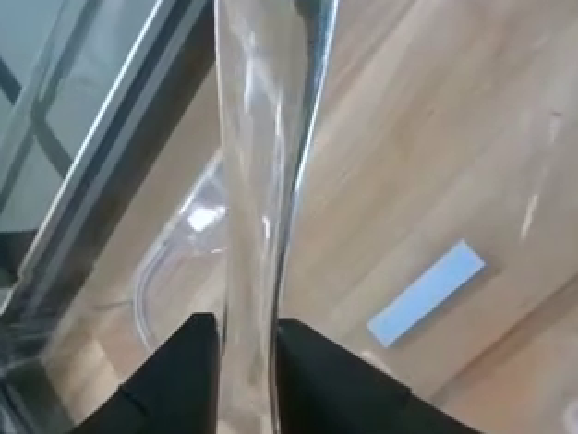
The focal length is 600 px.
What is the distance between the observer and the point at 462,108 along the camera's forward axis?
17.8 centimetres

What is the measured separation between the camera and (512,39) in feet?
0.559

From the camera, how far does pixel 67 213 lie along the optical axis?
25.8 centimetres

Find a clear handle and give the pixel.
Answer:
[263,176]

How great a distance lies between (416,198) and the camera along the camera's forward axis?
0.185 m

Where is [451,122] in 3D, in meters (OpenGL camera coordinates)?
(0.045, 0.026, -0.179)

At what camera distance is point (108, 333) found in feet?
0.879

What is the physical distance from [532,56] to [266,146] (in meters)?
0.079

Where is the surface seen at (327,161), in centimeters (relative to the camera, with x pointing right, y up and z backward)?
(1.2, 1.8, -20.1)

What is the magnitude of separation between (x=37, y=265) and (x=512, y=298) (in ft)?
0.678

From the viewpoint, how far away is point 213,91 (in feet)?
0.750

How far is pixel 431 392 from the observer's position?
18.5 centimetres

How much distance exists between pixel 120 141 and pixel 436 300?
0.139 metres

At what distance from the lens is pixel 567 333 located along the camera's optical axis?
16.5 centimetres

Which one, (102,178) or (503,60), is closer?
(503,60)

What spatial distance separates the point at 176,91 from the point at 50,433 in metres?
0.173

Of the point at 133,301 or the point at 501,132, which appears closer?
the point at 501,132
